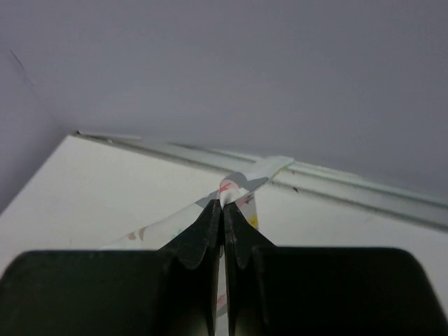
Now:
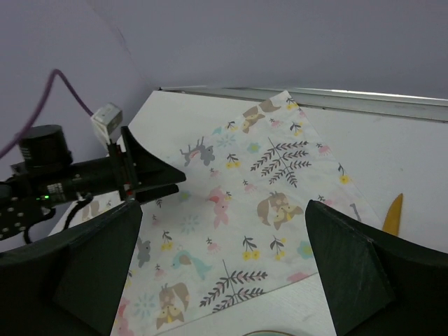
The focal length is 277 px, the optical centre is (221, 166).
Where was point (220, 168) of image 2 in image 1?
hidden
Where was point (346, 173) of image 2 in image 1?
hidden
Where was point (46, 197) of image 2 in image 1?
moved
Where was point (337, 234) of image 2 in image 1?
on the gripper
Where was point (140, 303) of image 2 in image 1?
out of view
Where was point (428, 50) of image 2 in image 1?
out of view
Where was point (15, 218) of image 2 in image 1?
moved
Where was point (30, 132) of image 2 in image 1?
moved
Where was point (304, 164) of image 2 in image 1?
hidden
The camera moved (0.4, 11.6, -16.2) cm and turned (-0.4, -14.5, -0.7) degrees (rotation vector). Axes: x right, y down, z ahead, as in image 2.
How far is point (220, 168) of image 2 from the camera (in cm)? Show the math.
Same point in image 1: hidden, so can't triangulate
Depth by eye ≈ 53.1 cm
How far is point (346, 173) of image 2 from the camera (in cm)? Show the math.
Same point in image 1: hidden, so can't triangulate
Depth by eye ≈ 41.9 cm
